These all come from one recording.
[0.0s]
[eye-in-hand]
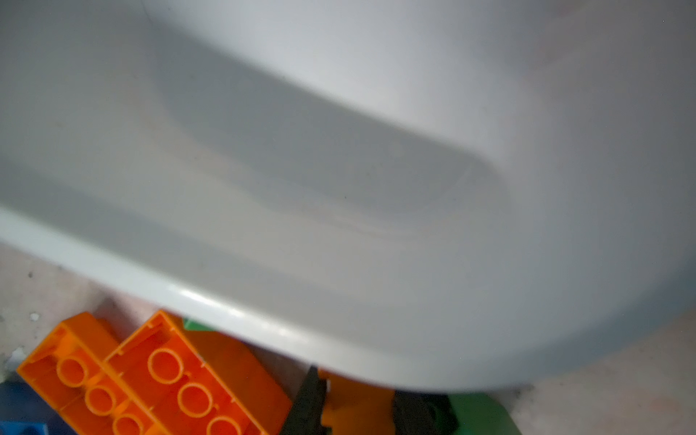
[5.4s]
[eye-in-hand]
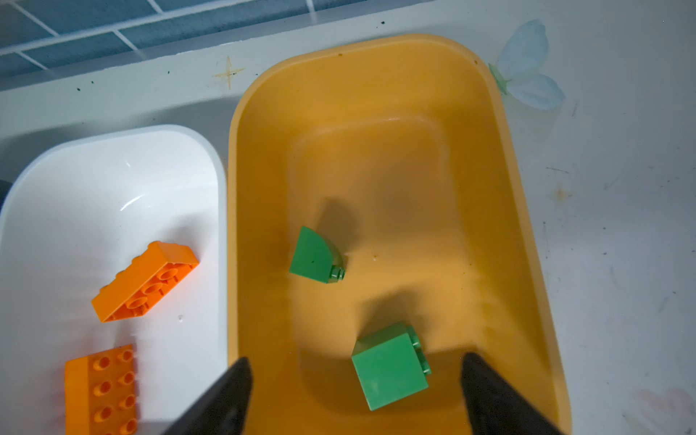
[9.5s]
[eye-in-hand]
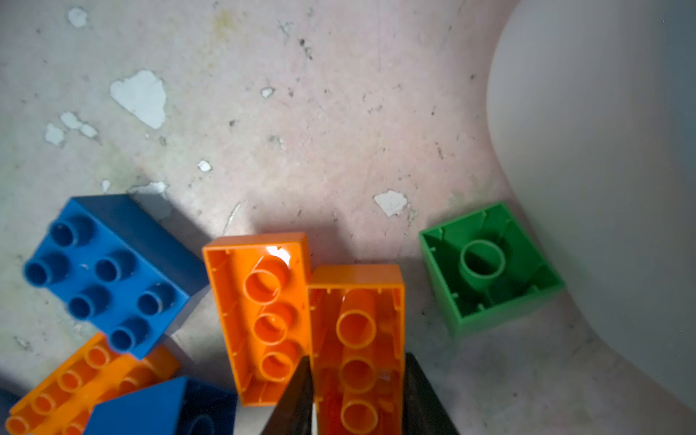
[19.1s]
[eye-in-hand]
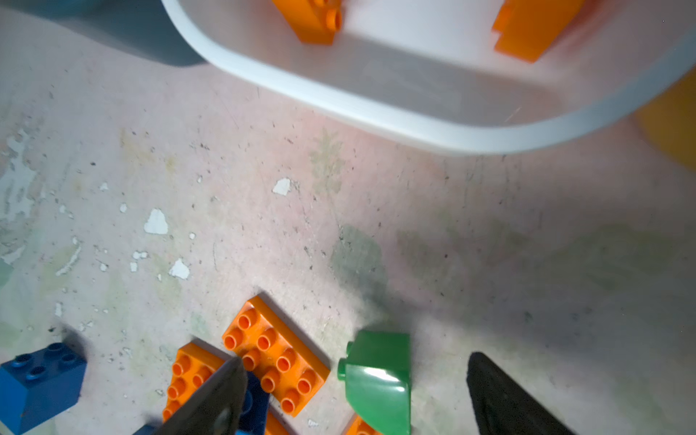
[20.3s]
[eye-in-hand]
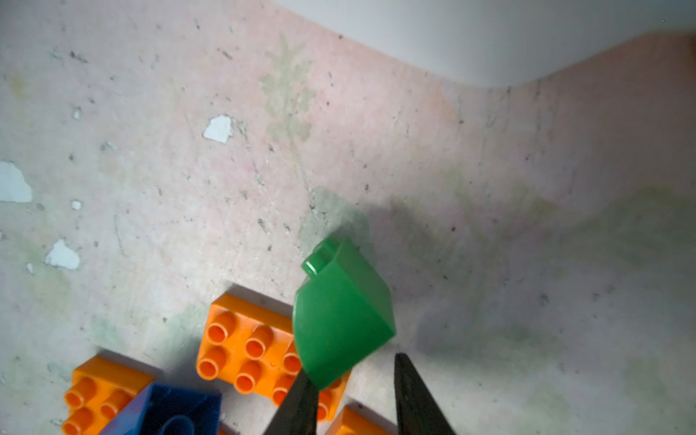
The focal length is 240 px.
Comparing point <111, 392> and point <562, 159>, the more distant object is point <111, 392>.
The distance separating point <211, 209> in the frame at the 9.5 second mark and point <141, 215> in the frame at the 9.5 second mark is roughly 2.6 centimeters.
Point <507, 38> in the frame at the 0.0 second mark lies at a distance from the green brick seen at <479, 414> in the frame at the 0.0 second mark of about 12.7 centimeters.
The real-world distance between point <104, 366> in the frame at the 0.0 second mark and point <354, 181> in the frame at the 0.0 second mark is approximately 12.5 centimeters.
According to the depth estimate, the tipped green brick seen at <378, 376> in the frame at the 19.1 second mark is 10.9 centimeters from the camera.
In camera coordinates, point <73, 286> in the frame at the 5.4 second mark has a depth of 19.1 centimeters.
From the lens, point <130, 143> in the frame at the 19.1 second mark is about 17.2 centimeters away.
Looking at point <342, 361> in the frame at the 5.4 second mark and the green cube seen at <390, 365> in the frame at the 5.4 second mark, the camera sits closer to the green cube seen at <390, 365> in the frame at the 5.4 second mark.
